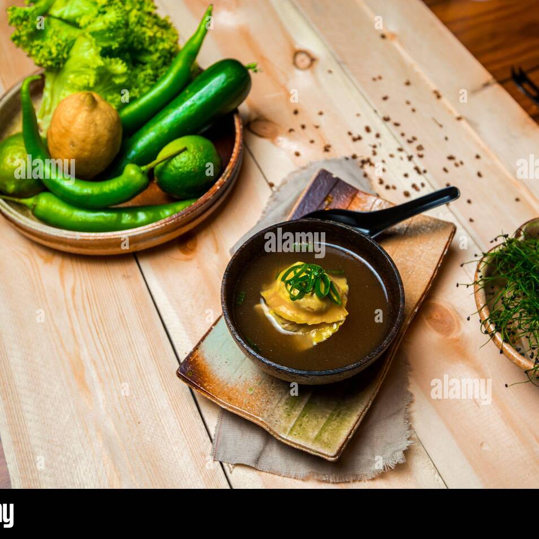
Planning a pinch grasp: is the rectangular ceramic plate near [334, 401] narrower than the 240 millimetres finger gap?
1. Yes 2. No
1.
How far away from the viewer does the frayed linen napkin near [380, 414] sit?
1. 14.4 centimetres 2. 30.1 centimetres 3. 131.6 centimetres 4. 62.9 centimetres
4.
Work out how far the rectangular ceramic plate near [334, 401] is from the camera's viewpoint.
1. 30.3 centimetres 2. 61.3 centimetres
2.
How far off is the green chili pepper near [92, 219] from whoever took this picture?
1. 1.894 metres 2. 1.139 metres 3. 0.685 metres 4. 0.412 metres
3.
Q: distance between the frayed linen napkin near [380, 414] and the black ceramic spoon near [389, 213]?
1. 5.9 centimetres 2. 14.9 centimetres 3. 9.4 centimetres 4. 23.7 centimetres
2.
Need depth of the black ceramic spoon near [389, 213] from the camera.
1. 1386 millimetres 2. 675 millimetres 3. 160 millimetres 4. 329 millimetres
2.
